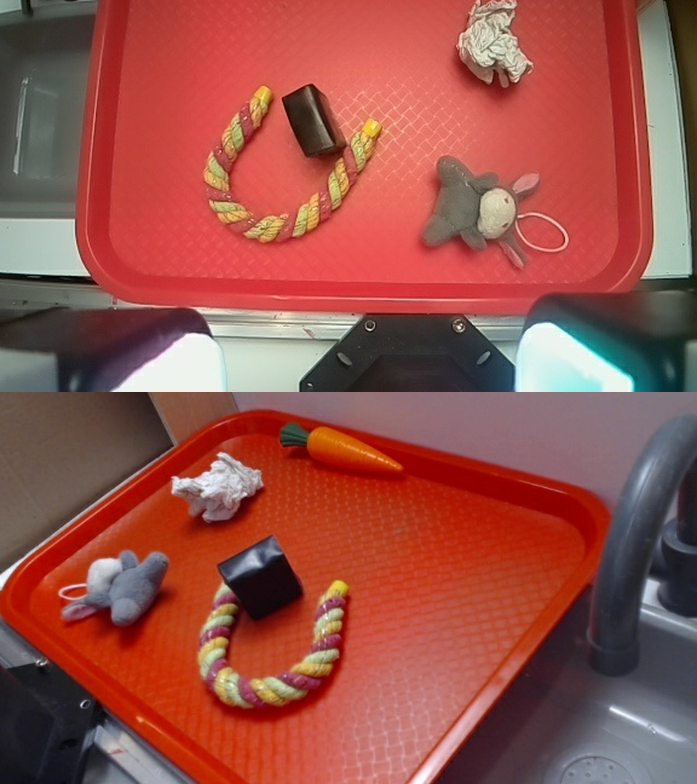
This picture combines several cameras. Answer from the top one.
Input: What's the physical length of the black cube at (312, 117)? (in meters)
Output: I'd guess 0.045 m.
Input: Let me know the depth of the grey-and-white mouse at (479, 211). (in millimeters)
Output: 252 mm, roughly.
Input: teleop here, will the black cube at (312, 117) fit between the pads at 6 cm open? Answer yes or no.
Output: Yes.
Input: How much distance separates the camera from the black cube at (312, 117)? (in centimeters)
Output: Roughly 24.6 cm from the viewpoint.
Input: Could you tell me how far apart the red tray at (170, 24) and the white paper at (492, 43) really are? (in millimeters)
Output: Roughly 238 mm in a straight line.
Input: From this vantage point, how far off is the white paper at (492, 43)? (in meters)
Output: I'd say 0.261 m.
